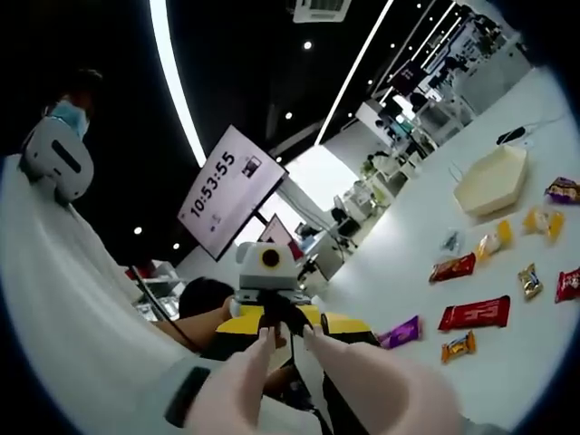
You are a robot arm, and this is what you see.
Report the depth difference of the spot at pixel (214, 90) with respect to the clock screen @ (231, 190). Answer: 3.6 ft behind.
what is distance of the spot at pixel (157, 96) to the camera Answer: 4.4 ft from the camera.
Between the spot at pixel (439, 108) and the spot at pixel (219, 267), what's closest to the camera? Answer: Pretty sure it's the spot at pixel (439, 108).
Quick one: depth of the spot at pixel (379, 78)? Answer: 13.6 ft, roughly.
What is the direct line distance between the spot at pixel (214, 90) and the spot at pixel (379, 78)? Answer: 16.7 ft or so.
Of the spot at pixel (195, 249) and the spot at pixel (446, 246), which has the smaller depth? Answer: The spot at pixel (446, 246) is closest.
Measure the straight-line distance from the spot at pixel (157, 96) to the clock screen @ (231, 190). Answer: roughly 6.1 ft
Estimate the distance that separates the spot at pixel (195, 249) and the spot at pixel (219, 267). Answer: It's about 2.7 ft.
